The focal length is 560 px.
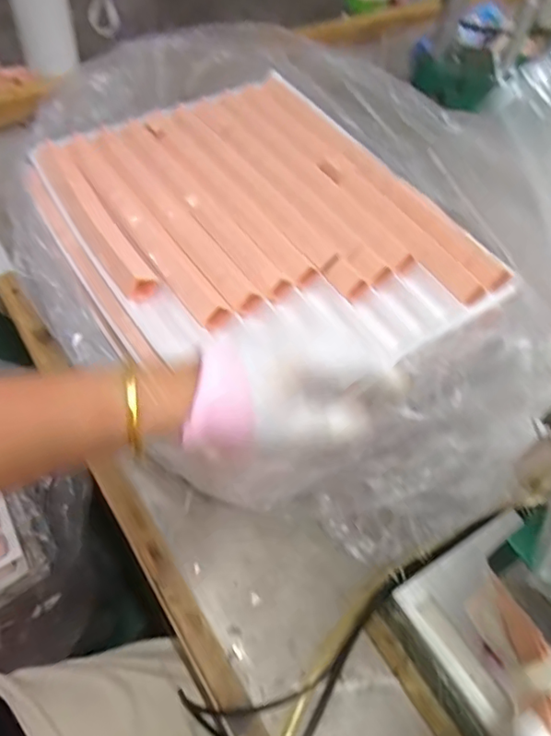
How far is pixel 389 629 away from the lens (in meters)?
0.42

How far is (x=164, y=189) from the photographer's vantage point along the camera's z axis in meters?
0.51

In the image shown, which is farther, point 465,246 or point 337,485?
point 465,246

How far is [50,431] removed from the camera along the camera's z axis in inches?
12.30

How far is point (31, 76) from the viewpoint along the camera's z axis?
0.73 metres

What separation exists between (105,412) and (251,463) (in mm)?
122

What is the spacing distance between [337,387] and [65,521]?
1.547ft

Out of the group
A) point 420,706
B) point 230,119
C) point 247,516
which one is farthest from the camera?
point 230,119

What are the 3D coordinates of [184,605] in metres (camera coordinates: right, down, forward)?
(-0.064, 0.167, 0.397)

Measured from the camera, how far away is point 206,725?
468 millimetres

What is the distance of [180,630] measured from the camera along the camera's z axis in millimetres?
393

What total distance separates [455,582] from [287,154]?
0.43 meters

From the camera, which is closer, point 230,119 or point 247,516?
point 247,516

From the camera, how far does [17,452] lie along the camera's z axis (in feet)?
1.04

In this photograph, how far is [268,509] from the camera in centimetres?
45.3

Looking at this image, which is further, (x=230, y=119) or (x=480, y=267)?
(x=230, y=119)

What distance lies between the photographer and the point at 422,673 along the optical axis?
1.309ft

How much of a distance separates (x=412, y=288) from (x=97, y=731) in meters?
0.44

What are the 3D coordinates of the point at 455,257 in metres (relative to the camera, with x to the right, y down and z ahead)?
(0.162, -0.099, 0.507)

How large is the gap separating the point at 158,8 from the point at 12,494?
645mm

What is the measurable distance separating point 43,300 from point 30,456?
216 mm

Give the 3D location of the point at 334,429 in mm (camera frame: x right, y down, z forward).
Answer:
(36, 37, 344)

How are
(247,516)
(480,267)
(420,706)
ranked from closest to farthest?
(420,706)
(247,516)
(480,267)
